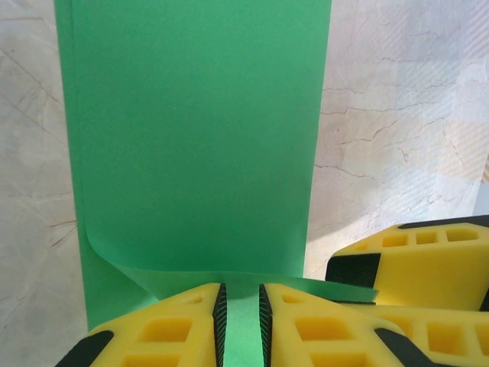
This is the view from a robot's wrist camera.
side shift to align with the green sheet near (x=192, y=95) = Left by 1.5 centimetres
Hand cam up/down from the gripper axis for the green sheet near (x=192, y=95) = Up
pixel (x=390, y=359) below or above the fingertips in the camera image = Below
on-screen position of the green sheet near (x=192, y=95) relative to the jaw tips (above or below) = Above
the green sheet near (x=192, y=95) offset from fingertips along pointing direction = 2.4 centimetres
